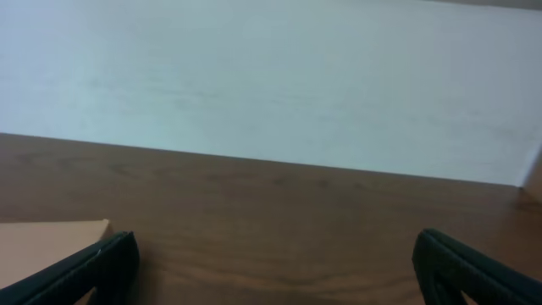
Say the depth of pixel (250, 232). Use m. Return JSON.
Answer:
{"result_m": 0.417}
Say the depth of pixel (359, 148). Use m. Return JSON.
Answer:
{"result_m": 0.617}
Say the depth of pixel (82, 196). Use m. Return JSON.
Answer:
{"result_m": 0.461}
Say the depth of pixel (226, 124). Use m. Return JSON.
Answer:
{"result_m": 0.601}
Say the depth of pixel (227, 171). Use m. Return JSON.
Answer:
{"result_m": 0.580}
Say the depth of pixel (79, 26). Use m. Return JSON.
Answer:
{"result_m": 0.542}
